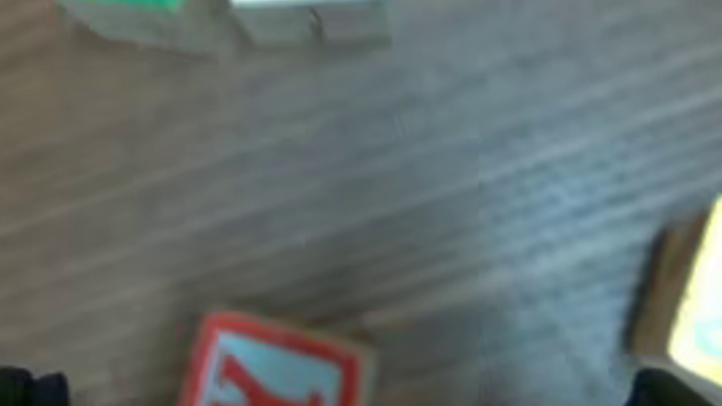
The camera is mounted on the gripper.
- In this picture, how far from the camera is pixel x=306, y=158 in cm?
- 19 centimetres from the camera.
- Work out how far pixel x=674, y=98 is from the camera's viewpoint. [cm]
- Its depth is about 19 centimetres.
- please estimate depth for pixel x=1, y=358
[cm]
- Roughly 19 centimetres.
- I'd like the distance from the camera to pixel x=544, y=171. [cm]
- About 19 centimetres.
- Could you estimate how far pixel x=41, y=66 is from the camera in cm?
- Estimated at 20 centimetres.
